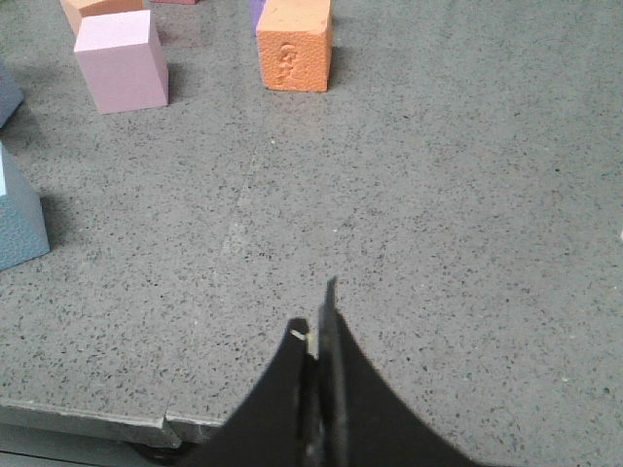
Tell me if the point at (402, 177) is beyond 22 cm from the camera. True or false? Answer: true
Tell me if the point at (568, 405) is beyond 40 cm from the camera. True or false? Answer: false
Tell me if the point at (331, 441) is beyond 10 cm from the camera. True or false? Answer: false
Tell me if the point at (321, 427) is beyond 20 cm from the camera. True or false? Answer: false
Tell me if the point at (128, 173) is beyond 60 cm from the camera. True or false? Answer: false
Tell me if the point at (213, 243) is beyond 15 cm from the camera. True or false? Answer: true
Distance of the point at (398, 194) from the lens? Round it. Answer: 36 cm
